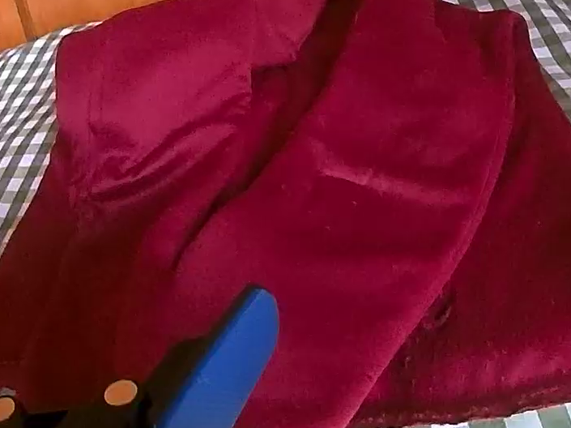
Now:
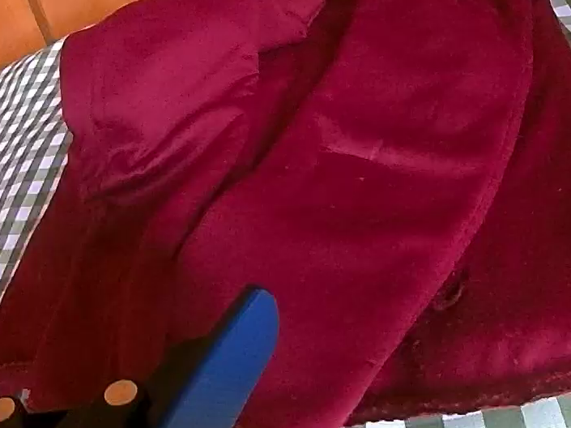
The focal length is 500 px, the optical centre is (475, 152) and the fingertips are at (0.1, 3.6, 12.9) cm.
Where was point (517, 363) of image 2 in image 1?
[503, 379]
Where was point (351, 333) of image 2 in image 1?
[348, 346]
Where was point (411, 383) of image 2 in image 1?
[404, 395]
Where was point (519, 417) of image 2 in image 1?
out of view
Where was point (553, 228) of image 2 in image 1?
[534, 258]
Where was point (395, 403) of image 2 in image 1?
[391, 413]
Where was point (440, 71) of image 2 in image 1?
[428, 105]
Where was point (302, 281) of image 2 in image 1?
[299, 296]
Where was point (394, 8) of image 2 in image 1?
[385, 40]
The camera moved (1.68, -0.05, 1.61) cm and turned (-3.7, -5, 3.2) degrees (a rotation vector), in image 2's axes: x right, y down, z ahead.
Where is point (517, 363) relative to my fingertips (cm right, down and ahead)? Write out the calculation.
Same point in image 1: (503, 379)
Lens distortion: significant, but it mostly cancels in the depth
With the camera's turn undone = (503, 379) rotated by (3.7, 5, -3.2) degrees = (557, 340)
Shift in x = 557 - 517 = 40 px
Pixels from centre = 557 - 475 = 82 px
Depth = (focal length * move right - pixels from centre * move ahead) / shift = (500 * 1.68 - 82 * 1.61) / 40 = (840 - 132.02) / 40 = 707.98 / 40 = 17.7 cm
Right of the camera ~ 1.6 cm
Down from the camera ~ 8.0 cm
Offset = (right, down, depth) - fingertips = (1.6, 8.0, 17.7) - (0.1, 3.6, 12.9) = (1.5, 4.4, 4.8) cm
If I closed now, would that point be between the fingertips? no
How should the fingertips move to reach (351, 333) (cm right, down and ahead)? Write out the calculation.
Same point in image 1: (348, 346)
Lens distortion: significant, but it mostly cancels in the depth
With the camera's turn undone = (348, 346) rotated by (3.7, 5, -3.2) degrees = (405, 312)
Shift in x = 405 - 351 = 54 px
Pixels from centre = 405 - 475 = -70 px
Depth = (focal length * move right - pixels from centre * move ahead) / shift = (500 * 1.68 - (-70) * 1.61) / 54 = (840 - (-112.7)) / 54 = 952.7 / 54 = 17.6 cm
Right of the camera ~ -4.7 cm
Down from the camera ~ 6.8 cm
Offset = (right, down, depth) - fingertips = (-4.7, 6.8, 17.6) - (0.1, 3.6, 12.9) = (-4.8, 3.2, 4.7) cm
If I closed now, would that point be between the fingertips? no
